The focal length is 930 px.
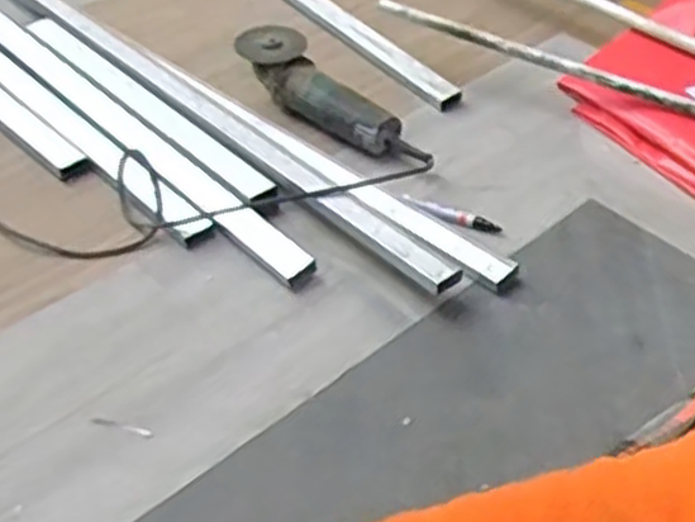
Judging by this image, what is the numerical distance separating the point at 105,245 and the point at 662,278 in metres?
0.661

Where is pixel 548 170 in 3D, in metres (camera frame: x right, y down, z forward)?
(0.267, -0.120, 1.210)

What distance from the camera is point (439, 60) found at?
4.474ft

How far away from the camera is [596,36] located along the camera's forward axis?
4.905 feet

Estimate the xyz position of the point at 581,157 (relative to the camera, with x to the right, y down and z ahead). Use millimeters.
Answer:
(318, -140, 1231)

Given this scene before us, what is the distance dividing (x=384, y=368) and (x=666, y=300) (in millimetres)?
343

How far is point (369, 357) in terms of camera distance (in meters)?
0.993

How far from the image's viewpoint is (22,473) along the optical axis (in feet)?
3.016

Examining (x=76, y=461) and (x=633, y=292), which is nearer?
(x=76, y=461)

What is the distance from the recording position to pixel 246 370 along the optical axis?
988mm

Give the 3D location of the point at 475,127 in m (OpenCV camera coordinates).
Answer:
(0.182, -0.188, 1.300)

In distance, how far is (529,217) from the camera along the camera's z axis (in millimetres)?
1145

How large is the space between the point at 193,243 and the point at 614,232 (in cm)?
51.2

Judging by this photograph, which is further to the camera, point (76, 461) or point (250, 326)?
point (250, 326)

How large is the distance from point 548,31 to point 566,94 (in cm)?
22.3

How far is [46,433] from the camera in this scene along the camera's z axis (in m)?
0.942

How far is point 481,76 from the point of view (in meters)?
1.354

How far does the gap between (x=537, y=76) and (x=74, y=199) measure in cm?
64.9

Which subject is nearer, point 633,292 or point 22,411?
point 22,411

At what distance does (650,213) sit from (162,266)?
597 millimetres

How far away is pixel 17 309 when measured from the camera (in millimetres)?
1098
